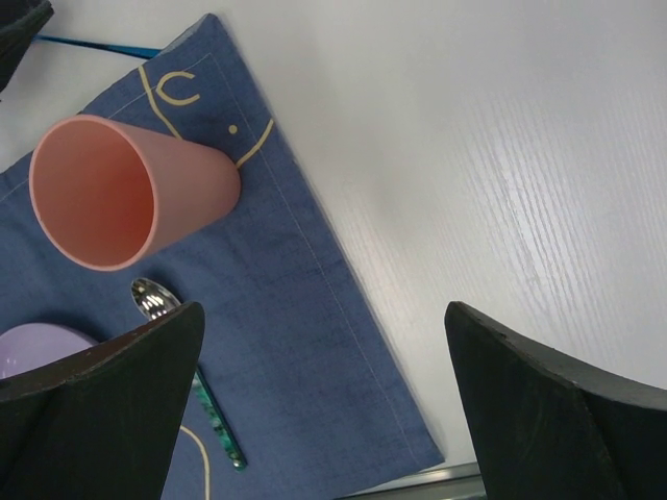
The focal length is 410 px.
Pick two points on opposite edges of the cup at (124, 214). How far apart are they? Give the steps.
Physical size ≈ 8.4 cm
Opposite edges: (110, 270), (148, 130)
Apparent size = √((148 − 110)² + (270 − 130)²) = 145 px
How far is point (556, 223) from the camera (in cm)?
29.4
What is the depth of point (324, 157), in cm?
32.3
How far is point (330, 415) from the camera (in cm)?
36.2
